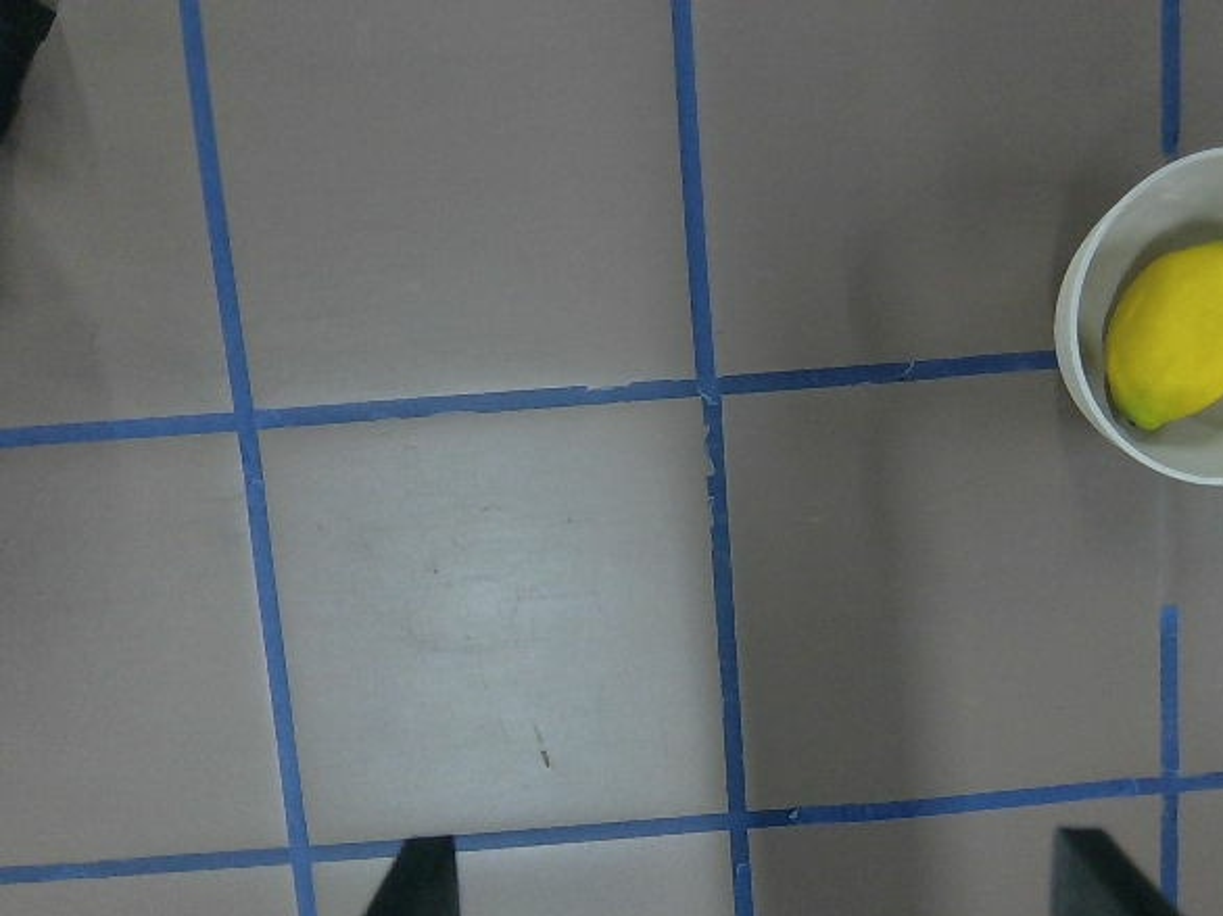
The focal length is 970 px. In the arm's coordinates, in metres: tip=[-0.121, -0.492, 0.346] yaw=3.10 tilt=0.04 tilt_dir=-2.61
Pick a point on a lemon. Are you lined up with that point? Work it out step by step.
Lemon: pixel (1190, 322)
Where the gripper would land: (682, 551)
Gap right in the image ≈ 0.233 m
Gap up in the image ≈ 0.109 m
Image right, in the arm's axes = (cos(yaw), sin(yaw)) = (cos(3.10), sin(3.10)) = (-0.999, 0.042)
Image up, in the arm's axes = (-sin(yaw), cos(yaw)) = (-0.042, -0.999)
Move = gap right * image right + gap up * image up = 0.233 * (-0.999, 0.042) + 0.109 * (-0.042, -0.999) = (-0.237, -0.099) m
Goal = tip + move = (-0.121, -0.492) + (-0.237, -0.099) = (-0.358, -0.591) m
Length of the move = sqrt((-0.237)^2 + (-0.099)^2) = 0.257 m
Lined up (within 0.02 m)? 0.257 >= 0.02, so no
